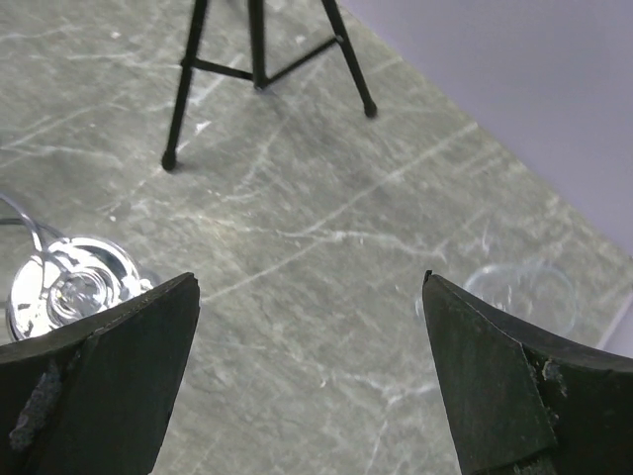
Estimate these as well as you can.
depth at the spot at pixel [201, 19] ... 33.6 centimetres.
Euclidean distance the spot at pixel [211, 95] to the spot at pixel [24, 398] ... 52.2 centimetres.
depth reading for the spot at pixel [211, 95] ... 52.7 centimetres.
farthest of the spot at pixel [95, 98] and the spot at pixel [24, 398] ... The spot at pixel [95, 98].
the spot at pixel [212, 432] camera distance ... 44.6 centimetres.
